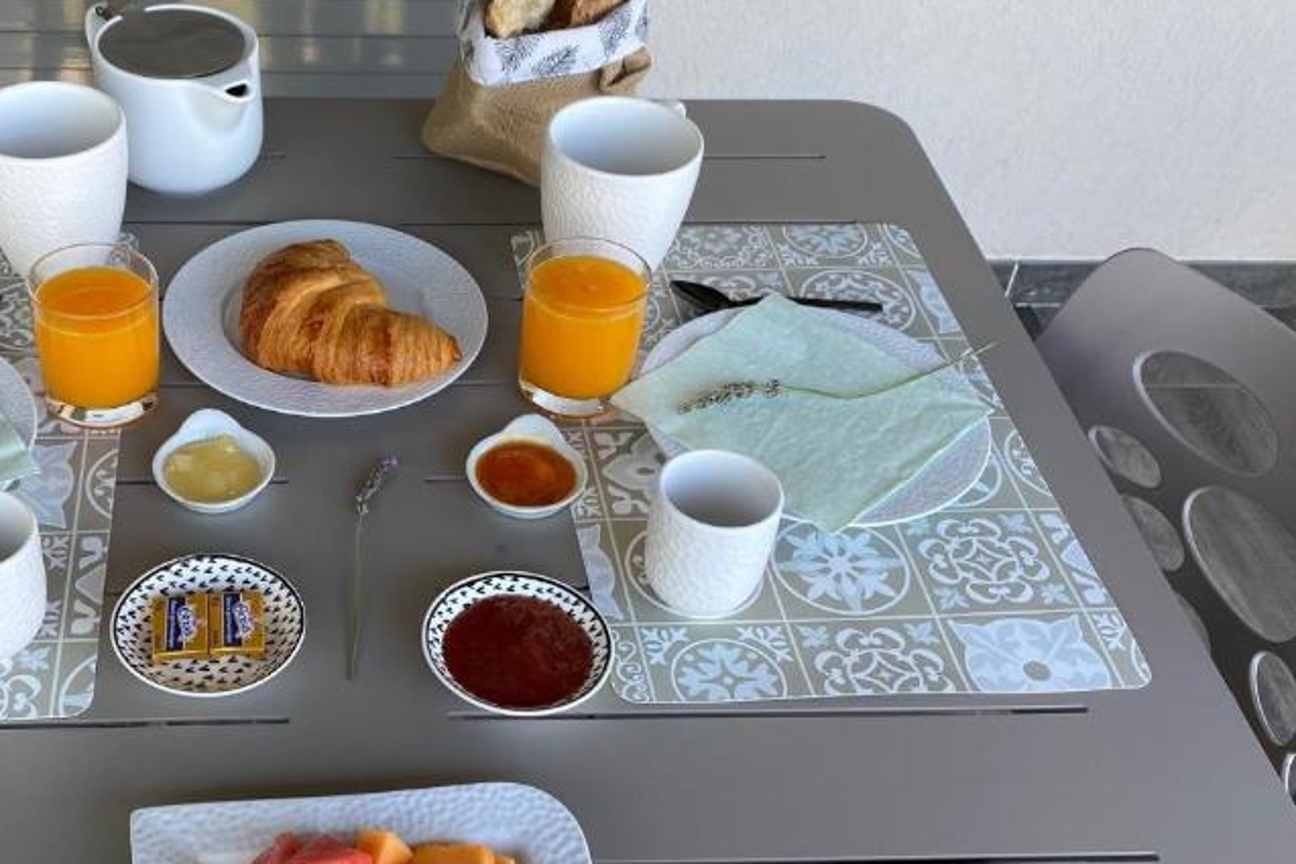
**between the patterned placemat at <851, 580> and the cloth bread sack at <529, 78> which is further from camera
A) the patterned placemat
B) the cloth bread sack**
B

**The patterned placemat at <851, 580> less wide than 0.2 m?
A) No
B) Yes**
A

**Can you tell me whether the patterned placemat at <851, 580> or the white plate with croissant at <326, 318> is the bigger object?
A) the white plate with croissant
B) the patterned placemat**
B

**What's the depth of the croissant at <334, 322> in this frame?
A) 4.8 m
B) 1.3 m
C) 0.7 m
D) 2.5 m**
B

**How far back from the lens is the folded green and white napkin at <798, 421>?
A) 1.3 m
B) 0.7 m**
A

